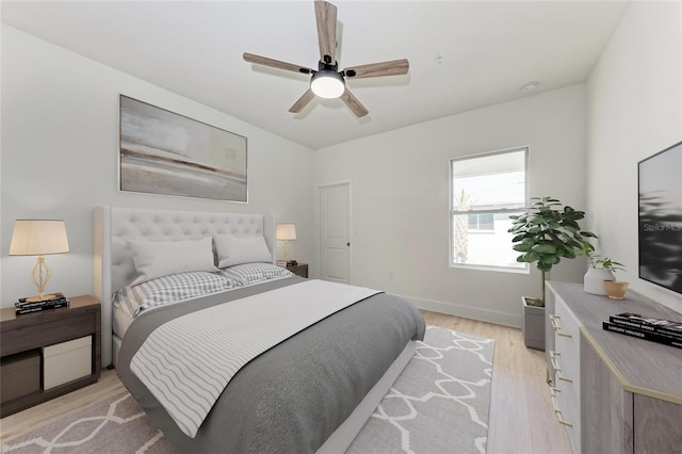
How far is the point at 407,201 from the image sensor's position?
3902 mm

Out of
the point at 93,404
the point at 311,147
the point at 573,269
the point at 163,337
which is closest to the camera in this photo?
the point at 163,337

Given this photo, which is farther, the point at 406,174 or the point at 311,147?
the point at 311,147

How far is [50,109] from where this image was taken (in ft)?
6.97

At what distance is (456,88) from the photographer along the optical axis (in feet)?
9.24

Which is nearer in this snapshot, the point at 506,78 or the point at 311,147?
the point at 506,78

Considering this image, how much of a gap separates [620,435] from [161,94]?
4016mm

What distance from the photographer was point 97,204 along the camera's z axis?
238 cm

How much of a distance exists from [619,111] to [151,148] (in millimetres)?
4167

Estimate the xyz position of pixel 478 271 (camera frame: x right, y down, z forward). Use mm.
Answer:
(1812, 581, 3330)

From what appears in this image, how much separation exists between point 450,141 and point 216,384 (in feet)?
12.1

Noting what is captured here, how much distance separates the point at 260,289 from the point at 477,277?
8.94ft

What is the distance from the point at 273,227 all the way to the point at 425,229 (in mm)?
2238

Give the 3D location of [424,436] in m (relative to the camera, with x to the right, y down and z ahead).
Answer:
(0.49, 1.23, 1.49)

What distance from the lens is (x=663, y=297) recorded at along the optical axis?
137cm

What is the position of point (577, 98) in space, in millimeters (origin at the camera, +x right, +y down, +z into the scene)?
(2547, -1386, 2736)

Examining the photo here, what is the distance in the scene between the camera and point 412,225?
152 inches

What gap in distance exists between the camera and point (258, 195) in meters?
3.84

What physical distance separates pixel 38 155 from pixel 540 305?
477 centimetres

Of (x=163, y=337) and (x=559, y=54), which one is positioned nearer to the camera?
(x=163, y=337)

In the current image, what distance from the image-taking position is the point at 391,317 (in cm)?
194

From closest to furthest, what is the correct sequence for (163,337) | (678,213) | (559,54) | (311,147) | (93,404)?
(678,213) < (163,337) < (93,404) < (559,54) < (311,147)

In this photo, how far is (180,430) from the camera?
1177 mm
